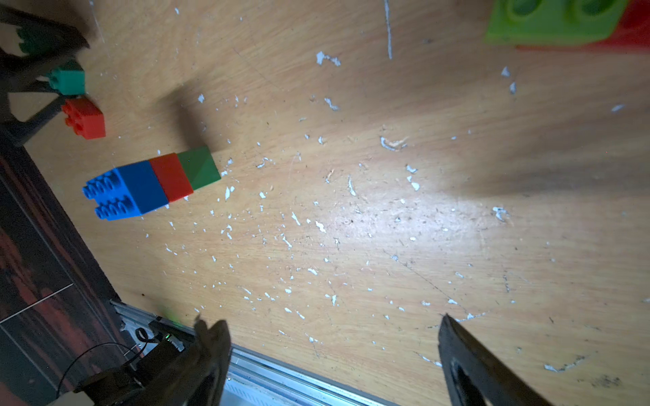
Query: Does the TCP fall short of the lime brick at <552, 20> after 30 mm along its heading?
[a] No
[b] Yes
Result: a
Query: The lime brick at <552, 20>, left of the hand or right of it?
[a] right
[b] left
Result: a
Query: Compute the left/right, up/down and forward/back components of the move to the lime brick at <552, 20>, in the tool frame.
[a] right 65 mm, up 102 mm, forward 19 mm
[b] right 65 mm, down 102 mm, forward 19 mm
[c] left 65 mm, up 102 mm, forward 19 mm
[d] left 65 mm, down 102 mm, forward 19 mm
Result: a
